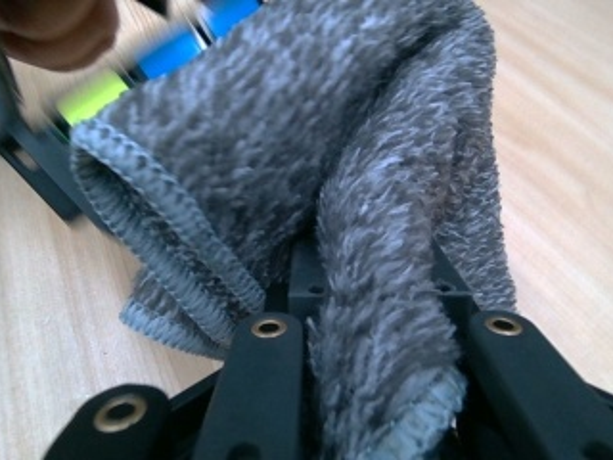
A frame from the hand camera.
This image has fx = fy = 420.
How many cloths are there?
There is one cloth.

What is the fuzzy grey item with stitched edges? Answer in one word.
Cloth

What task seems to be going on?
The gripper seems to be picking up or handling a cloth.

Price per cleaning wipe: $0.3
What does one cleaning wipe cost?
One cleaning wipe costs $0.3.

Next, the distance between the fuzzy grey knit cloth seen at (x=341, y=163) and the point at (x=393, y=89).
About 2.1cm.

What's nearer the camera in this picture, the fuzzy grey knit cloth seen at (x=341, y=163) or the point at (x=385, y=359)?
The point at (x=385, y=359).

